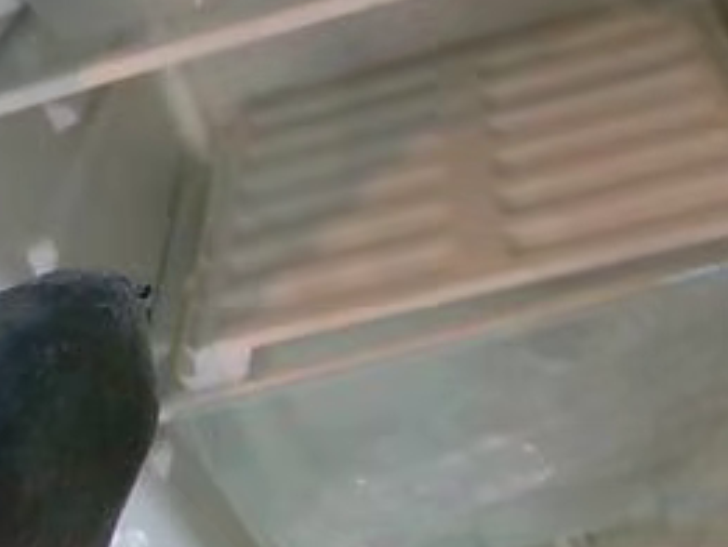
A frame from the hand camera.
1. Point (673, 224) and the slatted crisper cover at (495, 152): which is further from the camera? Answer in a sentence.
From the camera's viewpoint, the farther of point (673, 224) and the slatted crisper cover at (495, 152) is the slatted crisper cover at (495, 152).
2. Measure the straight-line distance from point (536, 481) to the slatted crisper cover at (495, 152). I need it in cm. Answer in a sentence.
A straight line from point (536, 481) to the slatted crisper cover at (495, 152) would be 18.1 cm long.
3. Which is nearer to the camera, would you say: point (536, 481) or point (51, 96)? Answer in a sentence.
Looking at point (536, 481) and point (51, 96), the camera sits closer to point (51, 96).
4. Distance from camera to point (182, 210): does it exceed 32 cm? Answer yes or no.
yes
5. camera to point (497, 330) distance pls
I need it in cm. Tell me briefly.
In camera coordinates, point (497, 330) has a depth of 53.9 cm.
